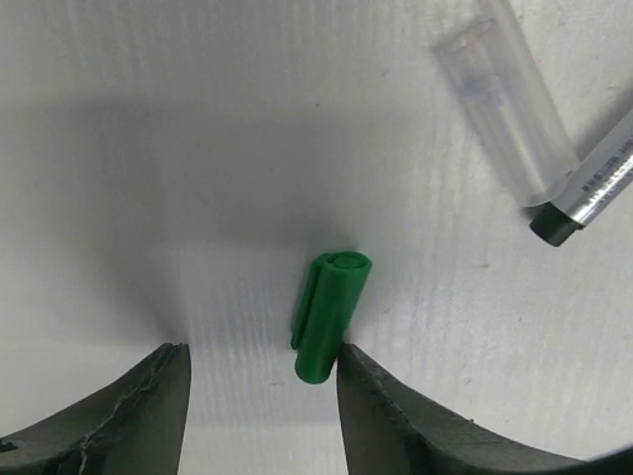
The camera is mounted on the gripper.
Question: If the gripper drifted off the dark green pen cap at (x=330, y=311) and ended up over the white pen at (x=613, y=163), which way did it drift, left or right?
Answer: right

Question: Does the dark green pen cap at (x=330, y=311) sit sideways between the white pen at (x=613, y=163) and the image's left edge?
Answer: yes

